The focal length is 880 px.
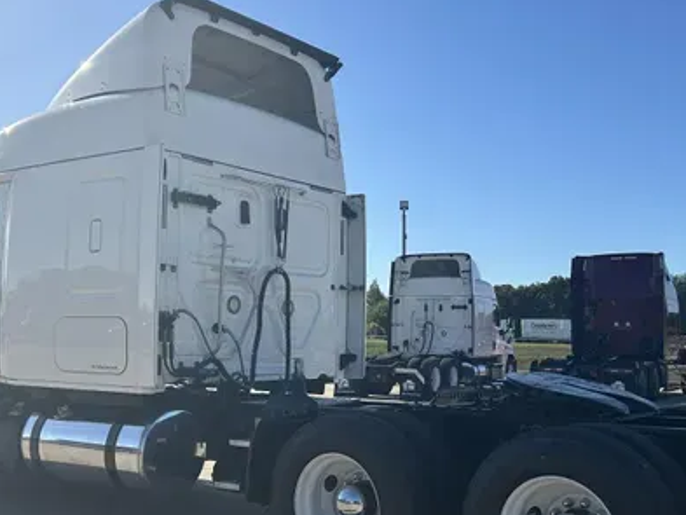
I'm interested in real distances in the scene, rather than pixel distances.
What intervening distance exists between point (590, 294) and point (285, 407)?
50.6 feet

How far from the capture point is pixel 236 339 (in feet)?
22.9

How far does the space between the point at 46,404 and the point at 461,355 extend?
500 inches

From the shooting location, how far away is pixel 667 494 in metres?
3.95

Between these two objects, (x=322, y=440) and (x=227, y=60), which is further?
(x=227, y=60)

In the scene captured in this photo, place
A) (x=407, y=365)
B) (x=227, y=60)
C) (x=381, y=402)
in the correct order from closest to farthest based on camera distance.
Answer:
(x=381, y=402)
(x=227, y=60)
(x=407, y=365)

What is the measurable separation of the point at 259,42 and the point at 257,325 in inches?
90.5

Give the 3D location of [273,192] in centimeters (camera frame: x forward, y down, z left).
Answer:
(727, -53, 58)

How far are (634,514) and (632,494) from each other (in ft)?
0.28

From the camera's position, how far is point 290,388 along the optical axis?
279 inches

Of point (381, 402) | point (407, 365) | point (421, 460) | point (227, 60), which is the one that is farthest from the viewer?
point (407, 365)

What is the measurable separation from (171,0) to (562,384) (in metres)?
3.86

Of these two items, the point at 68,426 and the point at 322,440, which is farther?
the point at 68,426

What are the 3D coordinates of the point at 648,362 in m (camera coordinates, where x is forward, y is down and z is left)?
(19.14, 2.28, -6.62)

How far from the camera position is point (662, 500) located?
12.9 ft

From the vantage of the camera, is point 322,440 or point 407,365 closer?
point 322,440

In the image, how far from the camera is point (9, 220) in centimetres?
730

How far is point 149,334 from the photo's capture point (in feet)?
20.4

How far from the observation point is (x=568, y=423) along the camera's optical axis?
189 inches

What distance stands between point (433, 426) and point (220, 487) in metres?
1.77

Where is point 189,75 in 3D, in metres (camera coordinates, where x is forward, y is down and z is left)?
(6.62, -1.35, 1.15)

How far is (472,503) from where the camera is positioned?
451 cm

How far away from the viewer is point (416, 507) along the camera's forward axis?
474 centimetres
